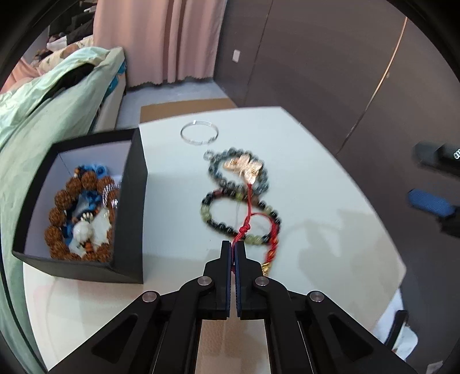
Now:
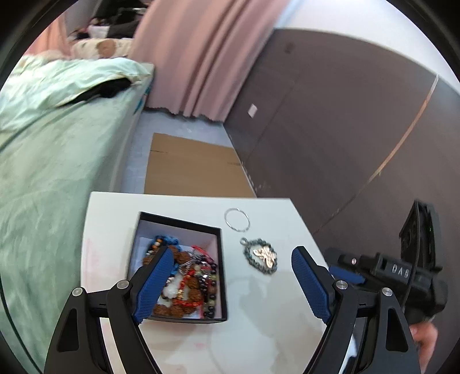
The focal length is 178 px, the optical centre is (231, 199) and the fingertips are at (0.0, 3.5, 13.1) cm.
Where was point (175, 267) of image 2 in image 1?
[93, 199]
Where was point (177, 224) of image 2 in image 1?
[92, 141]
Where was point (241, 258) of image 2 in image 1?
[204, 180]
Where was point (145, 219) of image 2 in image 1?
[61, 151]
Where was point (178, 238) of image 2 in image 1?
[103, 163]
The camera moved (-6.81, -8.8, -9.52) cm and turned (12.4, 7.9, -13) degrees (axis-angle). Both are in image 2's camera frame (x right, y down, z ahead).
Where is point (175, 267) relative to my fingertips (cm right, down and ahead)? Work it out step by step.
In image 1: (93, 199)
Lens distortion: too large to triangulate
Depth ~ 20.3 cm
Right of the camera ~ -7.0 cm
Down from the camera ~ 8.5 cm
From the fingertips = (right, down, depth) - fingertips = (-7.0, 8.5, 20.3) - (0.0, 3.5, 13.1) = (-7.0, 5.0, 7.2) cm
If I closed now, would that point be between the fingertips? no
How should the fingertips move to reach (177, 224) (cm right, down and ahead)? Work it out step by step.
In image 1: (92, 141)
Lens distortion: too large to triangulate
Depth ~ 20.4 cm
Right of the camera ~ -6.5 cm
Down from the camera ~ 2.9 cm
From the fingertips = (right, down, depth) - fingertips = (-6.5, 2.9, 20.4) - (0.0, 3.5, 13.1) = (-6.5, -0.6, 7.3) cm
If I closed now, would that point be between the fingertips? no
